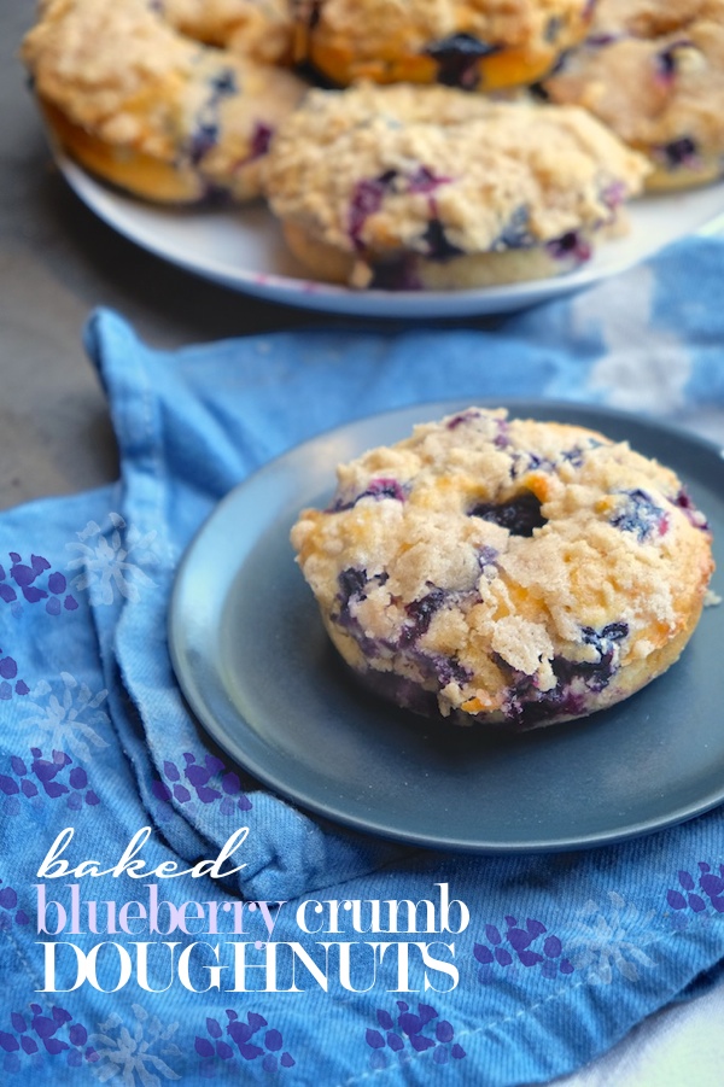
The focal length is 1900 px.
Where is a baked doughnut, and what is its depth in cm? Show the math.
Location: (506, 571)
Edge pixels: (299, 560), (708, 578)
Size in the image = √((708 - 299)² + (578 - 560)²) = 409 px
Real size ≈ 8.3 cm
Depth = focal length · real size / size in the image = 1900 · 8.3 / 409 = 38.6 cm
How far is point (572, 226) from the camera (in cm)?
51.3
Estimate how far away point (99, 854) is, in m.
0.381
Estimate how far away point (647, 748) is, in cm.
38.1
